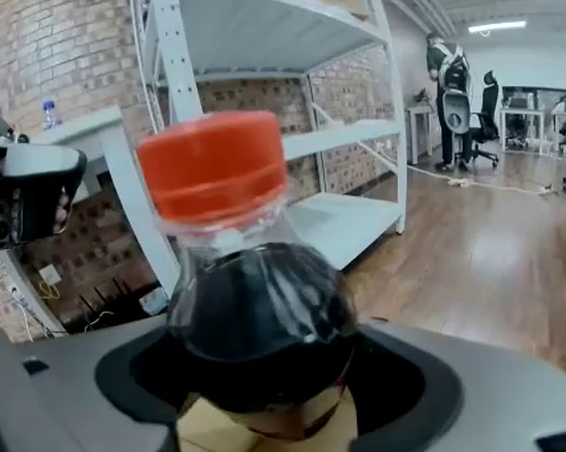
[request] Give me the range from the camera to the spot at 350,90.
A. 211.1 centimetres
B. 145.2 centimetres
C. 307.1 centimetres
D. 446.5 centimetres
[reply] B
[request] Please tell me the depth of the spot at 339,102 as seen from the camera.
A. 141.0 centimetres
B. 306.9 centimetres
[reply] A
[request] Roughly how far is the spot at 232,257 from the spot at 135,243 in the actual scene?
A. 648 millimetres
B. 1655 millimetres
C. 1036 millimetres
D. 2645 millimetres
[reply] C
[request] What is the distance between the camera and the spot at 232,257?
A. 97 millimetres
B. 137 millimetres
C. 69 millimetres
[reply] C
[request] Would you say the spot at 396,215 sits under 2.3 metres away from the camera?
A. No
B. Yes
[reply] B
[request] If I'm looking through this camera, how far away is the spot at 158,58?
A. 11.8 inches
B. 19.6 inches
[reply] B
